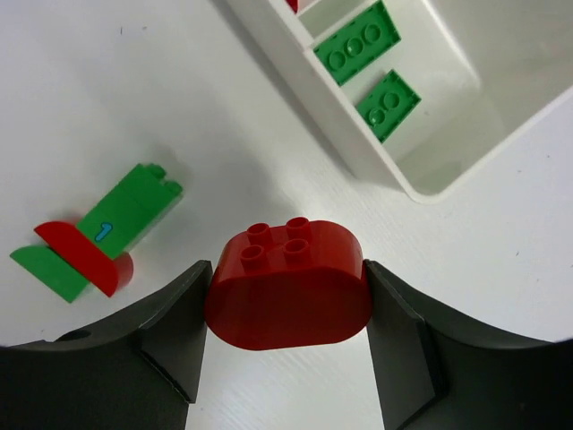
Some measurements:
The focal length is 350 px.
Between the spot at (338, 48) and the rounded red brick at (289, 282), the one that comes first in depth is the rounded red brick at (289, 282).
The 3D distance between the rounded red brick at (289, 282) and the spot at (37, 321) comes to 22.8 cm.
In camera coordinates, the spot at (194, 281) has a depth of 11.7 cm.
Going straight from the spot at (342, 285) to the spot at (472, 60) covers 24.0 cm.
Between the spot at (342, 285) and the spot at (297, 125), the more distant from the lens is the spot at (297, 125).
In camera coordinates, the spot at (472, 60) has a depth of 26.9 cm.
